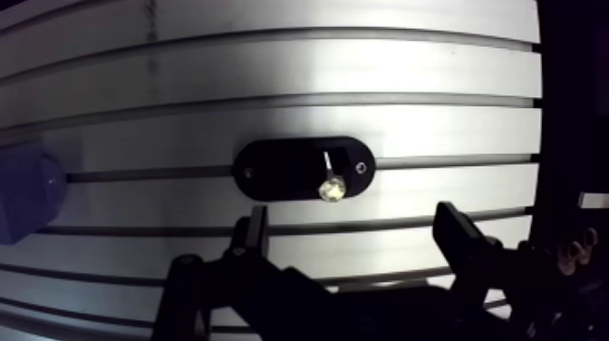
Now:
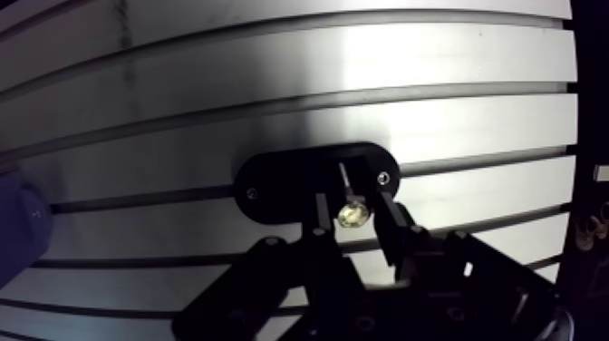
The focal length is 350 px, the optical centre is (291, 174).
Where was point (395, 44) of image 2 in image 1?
[379, 57]
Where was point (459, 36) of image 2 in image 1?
[435, 53]
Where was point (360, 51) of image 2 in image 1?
[348, 60]
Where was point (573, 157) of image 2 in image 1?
[536, 164]
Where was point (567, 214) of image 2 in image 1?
[530, 216]
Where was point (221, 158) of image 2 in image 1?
[225, 141]
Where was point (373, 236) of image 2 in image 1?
[349, 218]
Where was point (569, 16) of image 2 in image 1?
[537, 41]
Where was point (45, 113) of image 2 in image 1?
[72, 91]
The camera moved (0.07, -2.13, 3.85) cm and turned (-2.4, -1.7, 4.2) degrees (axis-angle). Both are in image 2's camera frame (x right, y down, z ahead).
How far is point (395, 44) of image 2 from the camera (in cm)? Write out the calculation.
In image 1: (379, 57)
Lens distortion: too large to triangulate
Depth ≈ 19.8 cm
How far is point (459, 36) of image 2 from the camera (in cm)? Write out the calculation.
In image 1: (435, 53)
Lens distortion: too large to triangulate
Depth ≈ 19.5 cm
